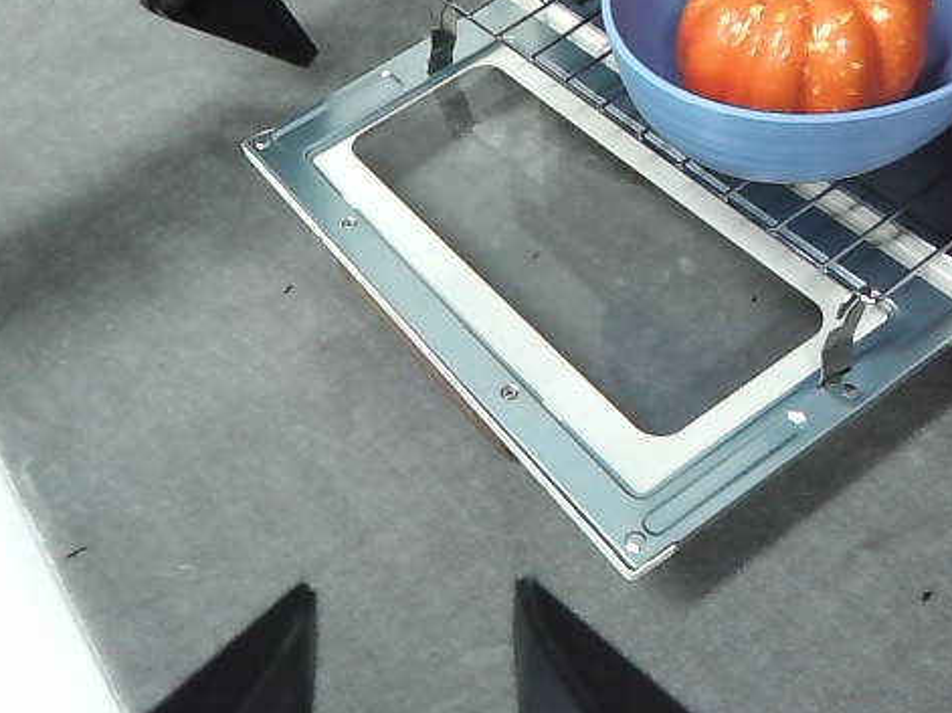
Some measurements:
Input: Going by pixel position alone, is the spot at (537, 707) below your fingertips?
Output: yes
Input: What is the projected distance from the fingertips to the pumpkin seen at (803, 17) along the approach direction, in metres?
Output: roughly 0.211 m
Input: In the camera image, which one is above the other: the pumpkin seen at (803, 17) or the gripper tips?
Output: the pumpkin seen at (803, 17)
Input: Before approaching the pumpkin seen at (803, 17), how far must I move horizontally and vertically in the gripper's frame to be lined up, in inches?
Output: right by 4.9 in, up by 3.1 in
